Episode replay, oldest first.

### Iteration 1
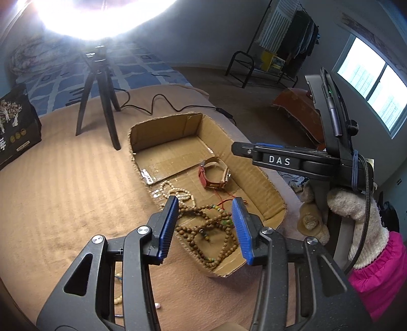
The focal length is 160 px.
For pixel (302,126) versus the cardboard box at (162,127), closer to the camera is the cardboard box at (162,127).
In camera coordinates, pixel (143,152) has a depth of 284 mm.
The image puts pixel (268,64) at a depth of 1612 mm.
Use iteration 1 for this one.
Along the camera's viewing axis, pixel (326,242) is 118 mm out.

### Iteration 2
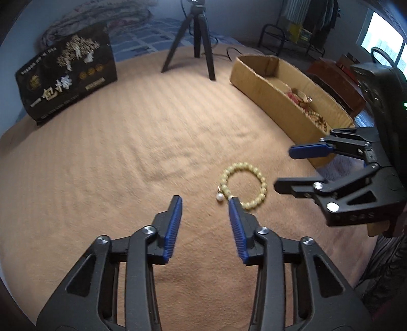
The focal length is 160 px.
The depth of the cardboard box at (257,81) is 233 mm.
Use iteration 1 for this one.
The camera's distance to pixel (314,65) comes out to 1937 mm.
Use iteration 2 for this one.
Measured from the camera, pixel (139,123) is 224 mm away.
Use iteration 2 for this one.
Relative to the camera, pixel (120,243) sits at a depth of 69 mm.
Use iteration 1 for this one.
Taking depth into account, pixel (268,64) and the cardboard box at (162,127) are 1984 mm apart.
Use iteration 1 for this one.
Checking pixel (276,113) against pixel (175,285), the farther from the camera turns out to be pixel (276,113).
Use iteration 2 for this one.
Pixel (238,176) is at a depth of 195 mm.
